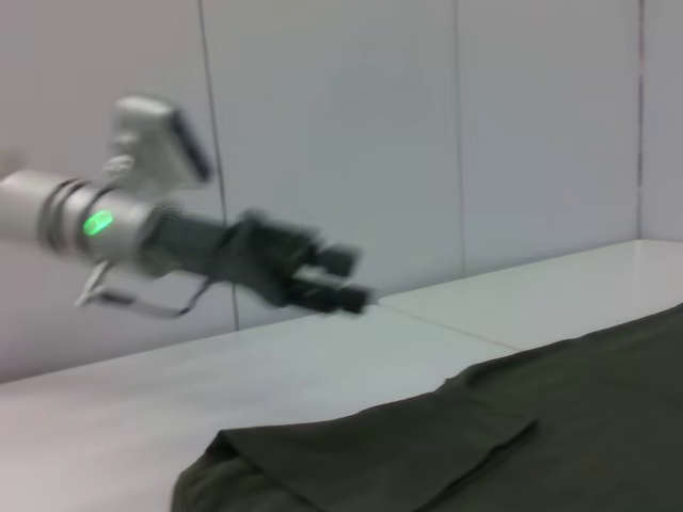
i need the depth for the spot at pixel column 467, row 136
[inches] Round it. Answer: 40 inches
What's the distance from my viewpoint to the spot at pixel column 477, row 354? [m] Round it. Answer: 0.68 meters
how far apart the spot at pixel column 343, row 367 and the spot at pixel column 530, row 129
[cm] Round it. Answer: 60 centimeters
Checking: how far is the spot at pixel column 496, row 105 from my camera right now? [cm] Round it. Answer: 103 centimeters
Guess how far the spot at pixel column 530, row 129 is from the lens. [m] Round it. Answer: 1.07 meters
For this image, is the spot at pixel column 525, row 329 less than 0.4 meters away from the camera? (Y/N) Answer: N
